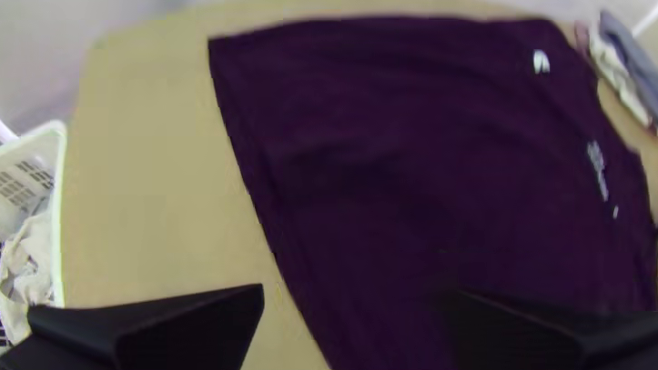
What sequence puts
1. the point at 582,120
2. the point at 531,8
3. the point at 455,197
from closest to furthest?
the point at 455,197, the point at 582,120, the point at 531,8

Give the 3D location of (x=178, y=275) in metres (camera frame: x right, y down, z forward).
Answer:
(-0.147, 0.084, 0.272)

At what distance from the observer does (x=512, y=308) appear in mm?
62

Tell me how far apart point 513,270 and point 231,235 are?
0.993 feet

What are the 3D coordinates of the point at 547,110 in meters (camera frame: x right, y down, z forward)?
(0.326, -0.122, 0.383)

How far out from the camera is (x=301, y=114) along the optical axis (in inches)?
13.17

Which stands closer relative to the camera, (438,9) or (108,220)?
(108,220)

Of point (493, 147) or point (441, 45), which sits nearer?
point (493, 147)

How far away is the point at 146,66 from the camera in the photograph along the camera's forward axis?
1.157ft

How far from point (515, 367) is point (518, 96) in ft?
1.43

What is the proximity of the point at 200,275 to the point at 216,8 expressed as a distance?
1.224 feet

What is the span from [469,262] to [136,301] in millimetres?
346

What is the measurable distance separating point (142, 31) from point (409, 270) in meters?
0.49

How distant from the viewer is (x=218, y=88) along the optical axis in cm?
34.4

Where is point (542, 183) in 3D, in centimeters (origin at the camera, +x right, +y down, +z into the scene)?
(27.5, -0.8, 33.9)

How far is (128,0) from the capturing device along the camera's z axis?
38.8cm

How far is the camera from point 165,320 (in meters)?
0.06

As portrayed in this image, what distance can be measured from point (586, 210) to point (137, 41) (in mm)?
693

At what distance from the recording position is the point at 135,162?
308 mm

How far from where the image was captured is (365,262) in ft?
0.94

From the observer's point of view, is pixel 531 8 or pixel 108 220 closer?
pixel 108 220

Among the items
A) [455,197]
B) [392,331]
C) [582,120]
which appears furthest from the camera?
[582,120]

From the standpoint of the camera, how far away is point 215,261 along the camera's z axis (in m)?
0.28
